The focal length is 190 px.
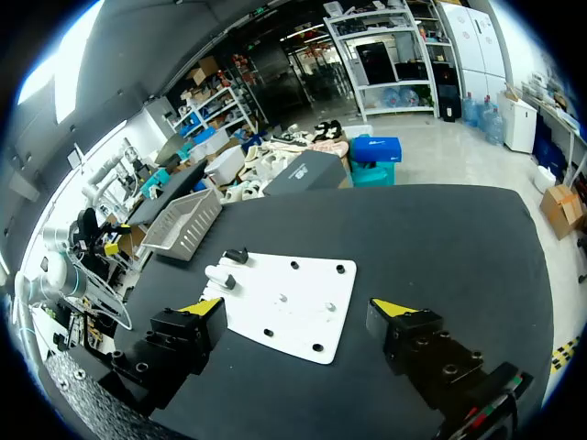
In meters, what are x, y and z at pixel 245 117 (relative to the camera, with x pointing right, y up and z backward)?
(-0.955, 2.064, -3.024)

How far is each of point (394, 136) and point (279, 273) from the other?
236.9 cm

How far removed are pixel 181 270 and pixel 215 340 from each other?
493mm

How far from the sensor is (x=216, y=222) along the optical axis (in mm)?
568

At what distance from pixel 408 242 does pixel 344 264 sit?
0.112 metres

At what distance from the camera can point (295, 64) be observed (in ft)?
9.726

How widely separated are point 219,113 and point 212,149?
1473 millimetres

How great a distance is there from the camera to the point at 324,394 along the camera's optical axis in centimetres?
17.8

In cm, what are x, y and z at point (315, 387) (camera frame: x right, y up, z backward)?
(2.3, -20.4, -18.9)

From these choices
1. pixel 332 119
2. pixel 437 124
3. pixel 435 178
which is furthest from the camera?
pixel 332 119

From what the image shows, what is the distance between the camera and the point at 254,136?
3.191m

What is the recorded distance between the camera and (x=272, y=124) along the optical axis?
3514mm

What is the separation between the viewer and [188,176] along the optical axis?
4.323 ft

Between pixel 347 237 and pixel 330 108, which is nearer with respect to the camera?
pixel 347 237

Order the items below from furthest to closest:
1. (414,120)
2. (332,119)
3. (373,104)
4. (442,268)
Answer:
(332,119), (373,104), (414,120), (442,268)

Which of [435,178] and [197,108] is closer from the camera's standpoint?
[435,178]

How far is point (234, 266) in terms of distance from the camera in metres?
0.387

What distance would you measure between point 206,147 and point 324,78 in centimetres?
278.5

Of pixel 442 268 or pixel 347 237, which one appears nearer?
pixel 442 268

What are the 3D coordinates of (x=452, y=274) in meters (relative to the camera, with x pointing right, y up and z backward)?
(0.222, -0.064, -0.207)

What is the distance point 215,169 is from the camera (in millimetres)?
1599

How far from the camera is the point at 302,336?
23.9 cm

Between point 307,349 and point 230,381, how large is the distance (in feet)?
0.486
